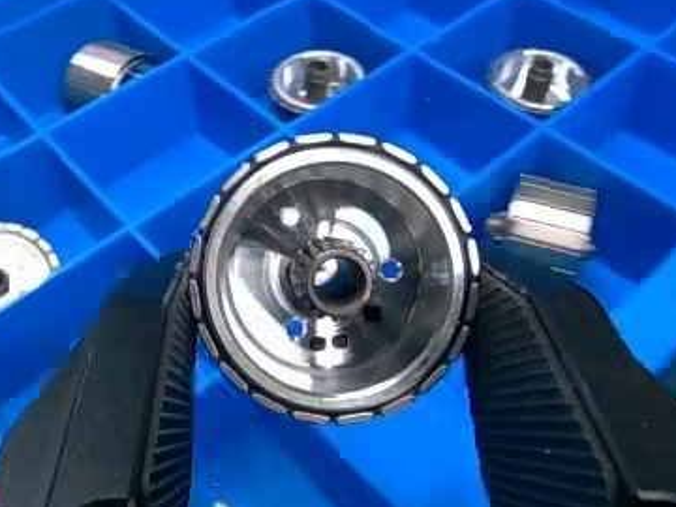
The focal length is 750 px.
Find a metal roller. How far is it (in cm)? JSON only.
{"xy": [335, 258], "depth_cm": 9.1}
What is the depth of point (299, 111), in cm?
24.8
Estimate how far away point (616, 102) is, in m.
0.24
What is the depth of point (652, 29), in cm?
28.2
